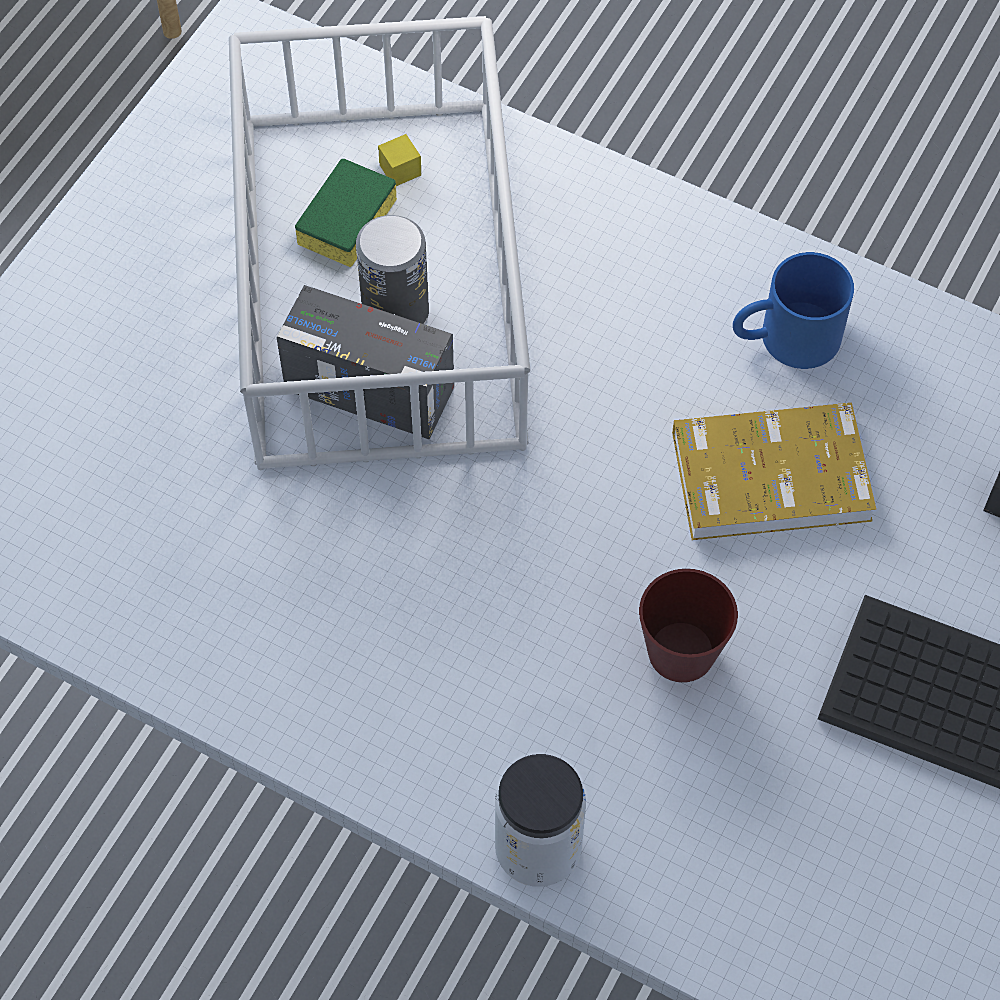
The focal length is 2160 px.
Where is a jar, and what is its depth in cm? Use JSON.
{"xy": [539, 820], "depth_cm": 174.6}
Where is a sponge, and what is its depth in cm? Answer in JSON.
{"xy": [344, 210], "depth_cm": 216.3}
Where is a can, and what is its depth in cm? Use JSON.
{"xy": [393, 267], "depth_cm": 202.1}
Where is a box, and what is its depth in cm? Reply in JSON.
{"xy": [365, 350], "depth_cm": 200.7}
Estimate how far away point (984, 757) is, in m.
1.894
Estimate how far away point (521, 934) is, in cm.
257.1
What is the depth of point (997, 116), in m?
3.173
